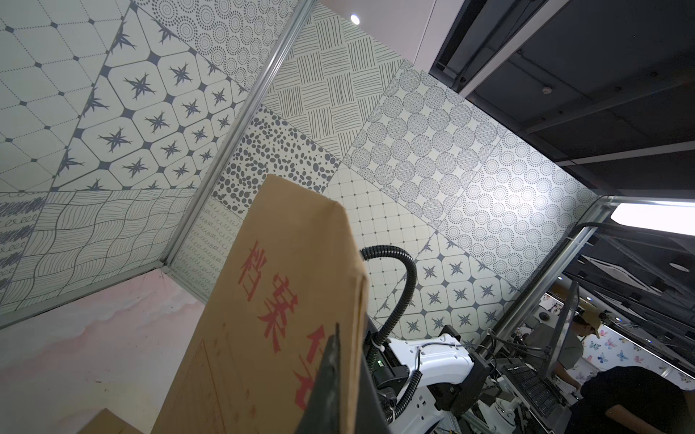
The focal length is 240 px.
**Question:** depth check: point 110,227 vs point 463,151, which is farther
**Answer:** point 463,151

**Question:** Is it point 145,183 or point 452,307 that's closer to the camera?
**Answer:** point 145,183

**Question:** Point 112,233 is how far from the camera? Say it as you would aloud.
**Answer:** sixty centimetres

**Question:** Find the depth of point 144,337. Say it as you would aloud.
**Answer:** fifty-nine centimetres

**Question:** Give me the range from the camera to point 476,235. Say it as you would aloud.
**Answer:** seventy-four centimetres

